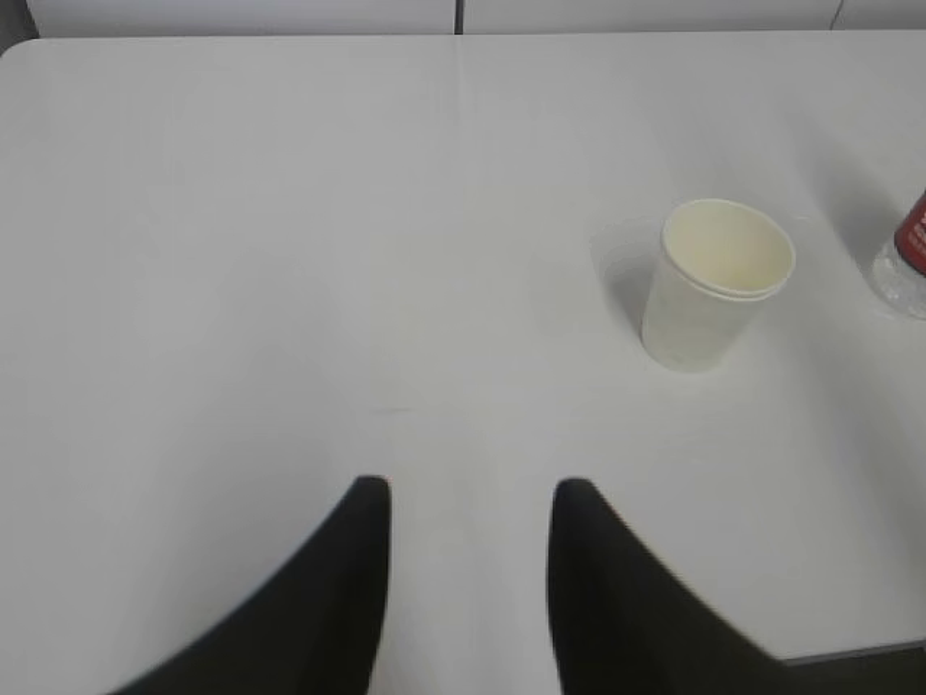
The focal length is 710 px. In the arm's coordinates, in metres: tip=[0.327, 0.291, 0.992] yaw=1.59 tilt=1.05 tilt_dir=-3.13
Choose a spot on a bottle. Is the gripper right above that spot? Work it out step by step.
Bottle: at (906, 262)
Going straight down, the gripper lands: below the image
Error right in the image ≈ 0.276 m
Error up in the image ≈ 0.264 m
Image right, in the arm's axes = (cos(yaw), sin(yaw)) = (cos(1.59), sin(1.59)) = (-0.019, 1.000)
Image up, in the arm's axes = (-sin(yaw), cos(yaw)) = (-1.000, -0.019)
Move = error right · image right + error up · image up = 0.276 · (-0.019, 1.000) + 0.264 · (-1.000, -0.019) = (-0.269, 0.271) m
New position = tip + move = (0.327, 0.291) + (-0.269, 0.271) = (0.058, 0.562) m
Distance to move = √((-0.269)² + 0.271²) = 0.382 m
Lined up (within 0.02 m)? 0.382 ≥ 0.02, so no
